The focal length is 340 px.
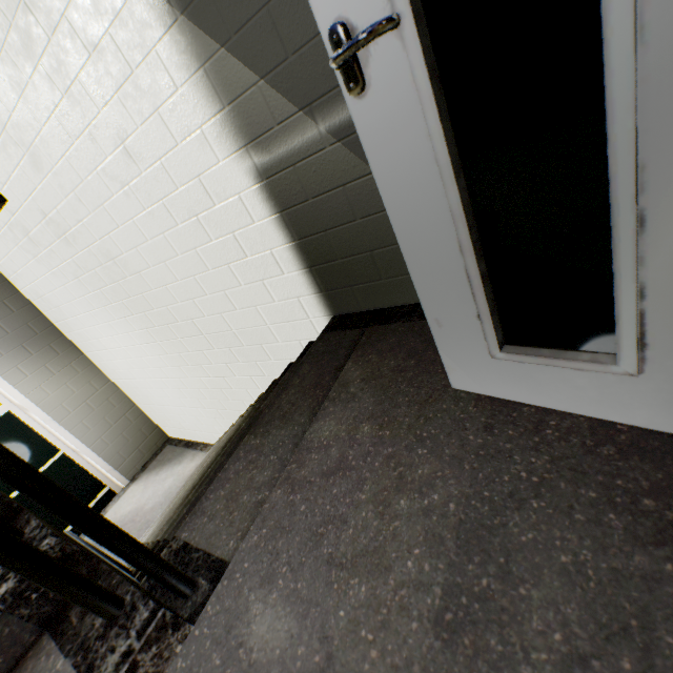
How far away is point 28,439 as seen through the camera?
4152mm

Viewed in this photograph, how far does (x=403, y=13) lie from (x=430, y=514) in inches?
41.9

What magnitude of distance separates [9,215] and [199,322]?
2.02 m

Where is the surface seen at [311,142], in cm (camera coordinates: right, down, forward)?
(-11, -85, 147)

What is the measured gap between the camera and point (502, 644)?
63 cm

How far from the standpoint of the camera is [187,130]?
1.69 metres

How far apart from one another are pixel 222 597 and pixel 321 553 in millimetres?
309

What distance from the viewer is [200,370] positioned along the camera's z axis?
338cm

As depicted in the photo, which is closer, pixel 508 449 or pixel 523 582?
pixel 523 582

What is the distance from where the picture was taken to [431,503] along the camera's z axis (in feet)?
2.94

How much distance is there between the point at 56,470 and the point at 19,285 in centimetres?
236

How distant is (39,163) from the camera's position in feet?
7.73

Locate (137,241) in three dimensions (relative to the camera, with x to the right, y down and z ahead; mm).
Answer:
(-1453, -694, 2453)

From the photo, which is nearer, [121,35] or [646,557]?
[646,557]

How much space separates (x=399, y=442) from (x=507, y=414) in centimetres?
34

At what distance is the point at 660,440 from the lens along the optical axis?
2.56 feet

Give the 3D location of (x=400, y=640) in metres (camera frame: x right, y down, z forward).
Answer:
(0.13, 0.63, 0.70)

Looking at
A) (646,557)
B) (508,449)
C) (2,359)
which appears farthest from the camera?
(2,359)

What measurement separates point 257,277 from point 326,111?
106 centimetres

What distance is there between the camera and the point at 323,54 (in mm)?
1245

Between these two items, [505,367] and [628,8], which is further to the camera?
[505,367]

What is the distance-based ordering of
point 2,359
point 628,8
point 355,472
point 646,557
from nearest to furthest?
1. point 628,8
2. point 646,557
3. point 355,472
4. point 2,359

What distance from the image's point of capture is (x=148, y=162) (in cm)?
193
